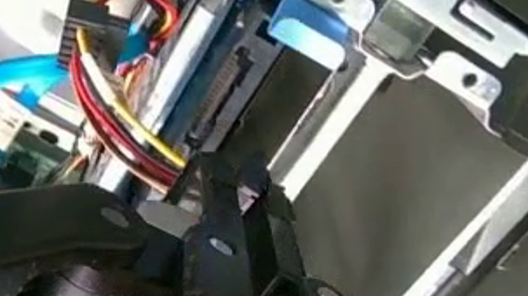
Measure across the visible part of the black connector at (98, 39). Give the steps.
Actual span ≈ 1.5 cm
Edges: (62, 30), (125, 46)
Apparent span = sqrt((125 - 62)^2 + (46 - 30)^2) = 65 px
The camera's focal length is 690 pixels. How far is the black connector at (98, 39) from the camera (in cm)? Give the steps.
Depth = focal length * actual span / apparent span = 690 * 1.5 / 65 = 15.9 cm
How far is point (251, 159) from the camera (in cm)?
16.2
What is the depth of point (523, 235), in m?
0.155
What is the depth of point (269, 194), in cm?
15.2
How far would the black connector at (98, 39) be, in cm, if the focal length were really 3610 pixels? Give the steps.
Depth = focal length * actual span / apparent span = 3610 * 1.5 / 65 = 83.3 cm
